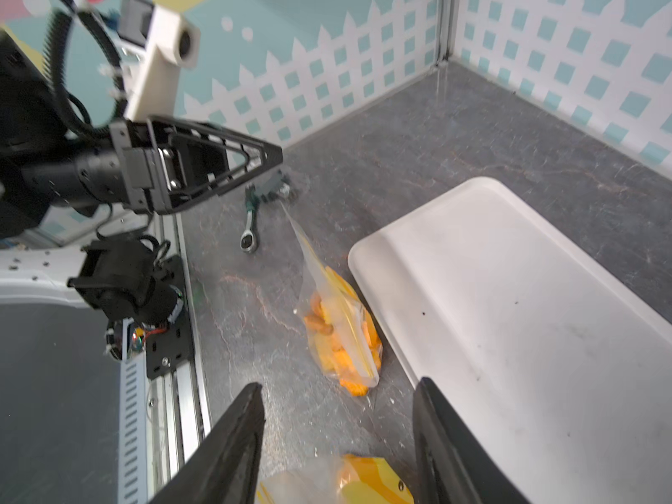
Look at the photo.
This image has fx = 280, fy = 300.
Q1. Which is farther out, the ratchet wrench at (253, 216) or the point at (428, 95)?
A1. The point at (428, 95) is more distant.

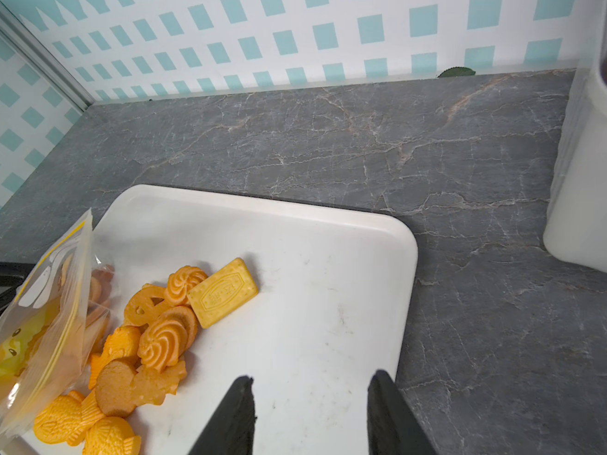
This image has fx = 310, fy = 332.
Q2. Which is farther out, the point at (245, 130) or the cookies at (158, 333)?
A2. The point at (245, 130) is more distant.

